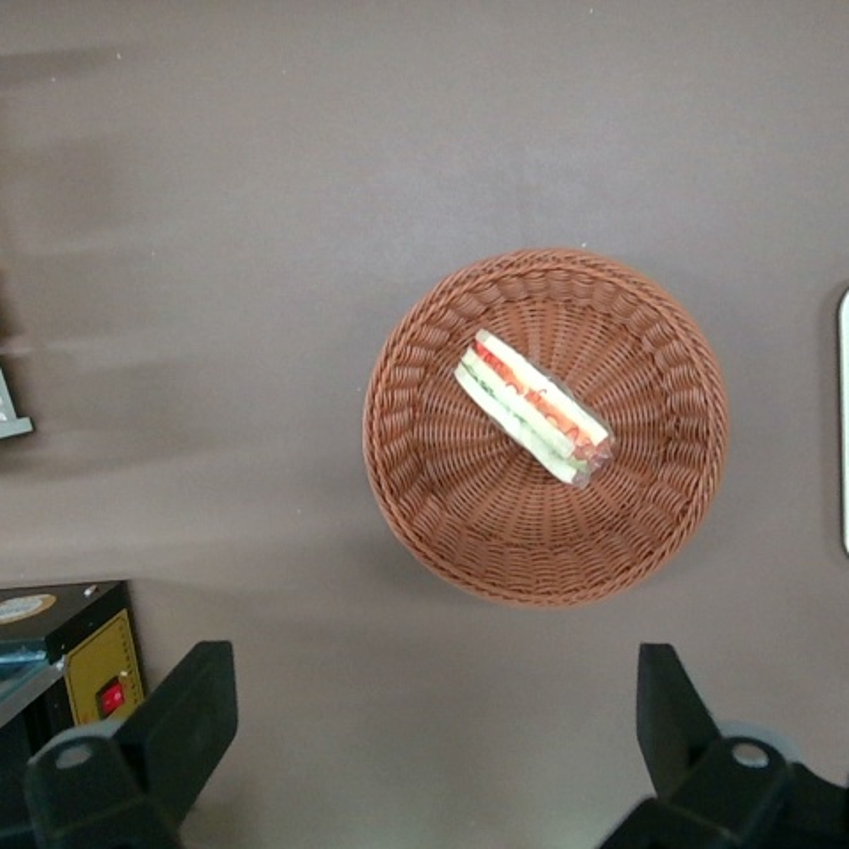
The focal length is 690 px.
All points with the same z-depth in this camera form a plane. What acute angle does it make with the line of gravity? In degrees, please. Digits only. 79
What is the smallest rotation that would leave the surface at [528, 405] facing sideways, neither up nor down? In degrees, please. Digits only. 46
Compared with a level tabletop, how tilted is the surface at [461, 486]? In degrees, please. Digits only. 3
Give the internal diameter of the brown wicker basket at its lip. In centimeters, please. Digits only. 27.4
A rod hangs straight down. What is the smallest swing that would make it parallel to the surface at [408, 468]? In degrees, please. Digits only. 34
